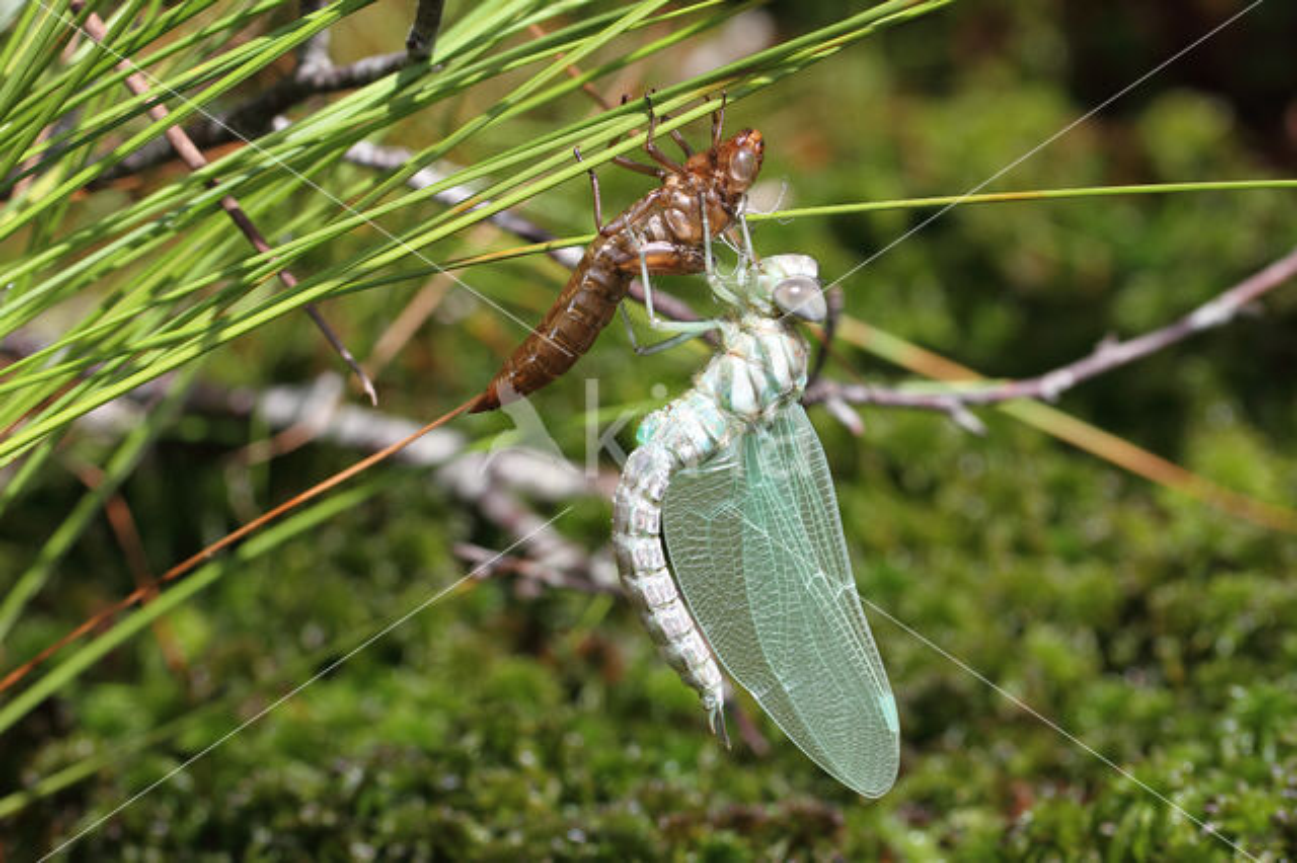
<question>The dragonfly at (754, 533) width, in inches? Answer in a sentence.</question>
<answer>A gripper closing on the dragonfly at (754, 533) needs an opening of about 0.9 in.</answer>
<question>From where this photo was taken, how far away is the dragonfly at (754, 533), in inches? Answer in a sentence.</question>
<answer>The estimated depth of the dragonfly at (754, 533) from the camera is 7.1 in.</answer>
